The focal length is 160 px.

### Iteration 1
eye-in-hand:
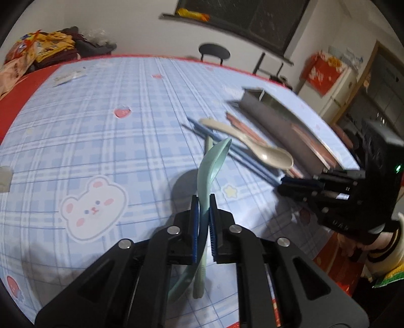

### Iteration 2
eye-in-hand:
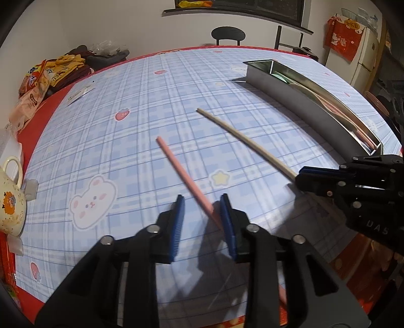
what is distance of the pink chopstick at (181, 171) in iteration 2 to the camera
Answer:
I'd say 149 mm.
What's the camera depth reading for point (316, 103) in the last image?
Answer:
Depth: 159 mm.
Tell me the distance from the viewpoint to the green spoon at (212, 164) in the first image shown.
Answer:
That's 115 mm.
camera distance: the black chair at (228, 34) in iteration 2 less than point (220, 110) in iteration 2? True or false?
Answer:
false
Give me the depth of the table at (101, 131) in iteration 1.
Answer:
Somewhere near 158 mm.
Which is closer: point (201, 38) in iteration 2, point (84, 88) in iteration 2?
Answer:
Point (84, 88) in iteration 2 is nearer the lens.
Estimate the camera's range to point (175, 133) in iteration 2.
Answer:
I'd estimate 179 mm.
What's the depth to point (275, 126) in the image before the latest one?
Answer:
Close to 258 mm.
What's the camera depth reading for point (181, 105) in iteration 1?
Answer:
I'd estimate 239 mm.
